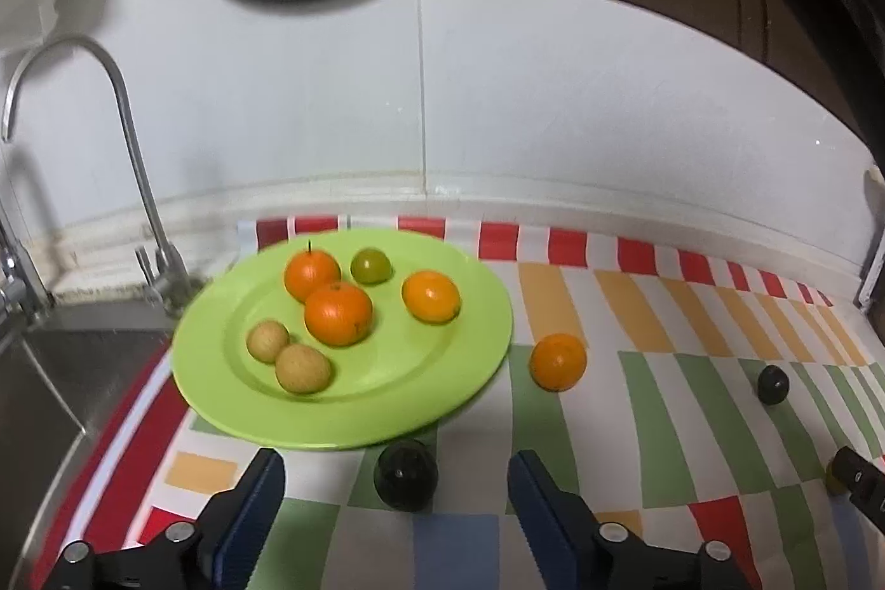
The orange at [338, 310] is roughly 4 centimeters across.
Checking the orange at [338, 310] against the dark round fruit at [405, 479], the one with less depth is the dark round fruit.
